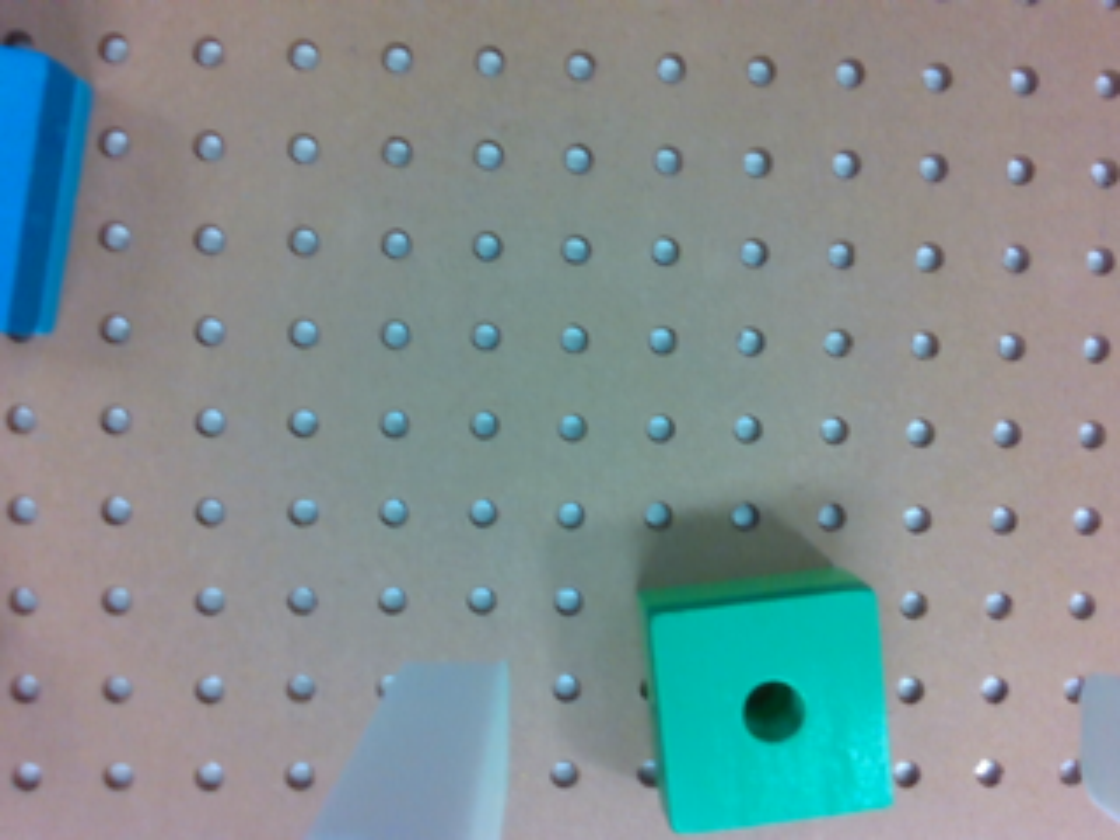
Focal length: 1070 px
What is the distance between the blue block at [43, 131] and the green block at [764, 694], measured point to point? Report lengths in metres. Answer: Measured in 3D, the distance from the blue block at [43, 131] to the green block at [764, 694] is 0.241 metres.
